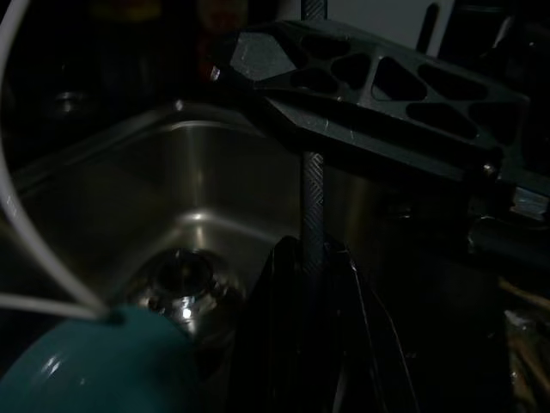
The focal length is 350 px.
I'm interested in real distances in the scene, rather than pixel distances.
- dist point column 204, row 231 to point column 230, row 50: 480 millimeters
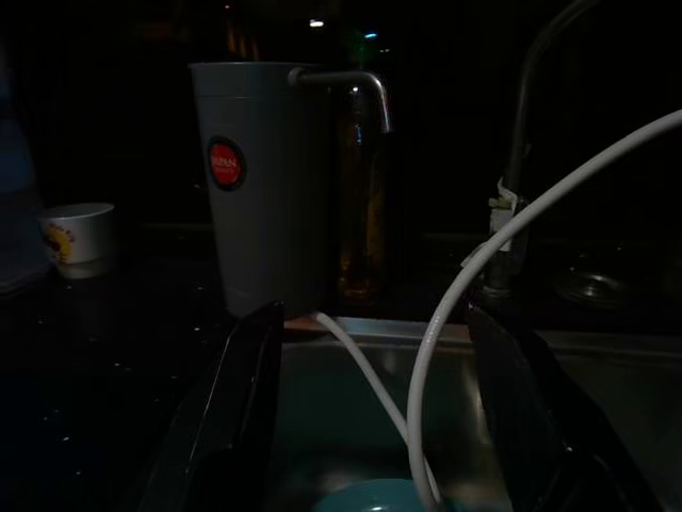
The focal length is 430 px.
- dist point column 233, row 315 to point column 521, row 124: 340 millimeters
